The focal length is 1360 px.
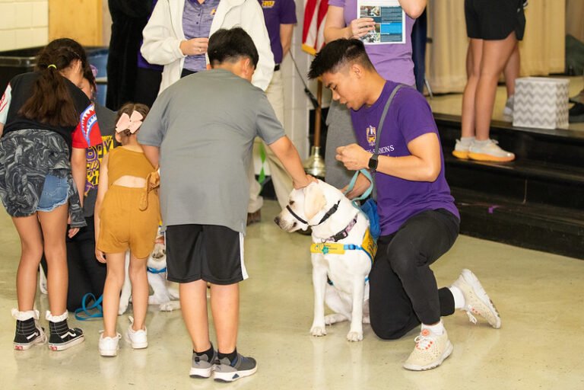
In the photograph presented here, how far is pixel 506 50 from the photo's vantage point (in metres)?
8.44

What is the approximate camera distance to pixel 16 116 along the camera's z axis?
17.9ft

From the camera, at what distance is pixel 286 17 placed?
8645mm

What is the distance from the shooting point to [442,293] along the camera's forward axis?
19.5ft

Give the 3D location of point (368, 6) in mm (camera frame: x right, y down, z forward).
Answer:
(372, -916, 6610)

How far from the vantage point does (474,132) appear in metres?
9.16

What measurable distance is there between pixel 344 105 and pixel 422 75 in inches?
40.6

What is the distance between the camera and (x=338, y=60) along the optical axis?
551 centimetres

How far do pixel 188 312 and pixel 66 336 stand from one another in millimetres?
798

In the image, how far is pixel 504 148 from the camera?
9280 millimetres

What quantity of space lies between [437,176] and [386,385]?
90 centimetres

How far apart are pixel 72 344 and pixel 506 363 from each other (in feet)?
6.01

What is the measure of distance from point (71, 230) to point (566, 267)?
295 cm

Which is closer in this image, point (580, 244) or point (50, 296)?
point (50, 296)

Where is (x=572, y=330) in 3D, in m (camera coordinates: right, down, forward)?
(1.26, 0.61, 6.11)

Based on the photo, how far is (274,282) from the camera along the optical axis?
23.8ft

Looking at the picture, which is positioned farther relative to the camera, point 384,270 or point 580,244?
point 580,244

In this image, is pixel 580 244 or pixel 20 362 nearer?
pixel 20 362

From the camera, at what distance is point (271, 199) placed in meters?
10.3

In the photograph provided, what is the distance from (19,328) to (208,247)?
1.14 m

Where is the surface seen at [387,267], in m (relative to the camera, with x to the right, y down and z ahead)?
(0.41, 0.31, 5.82)
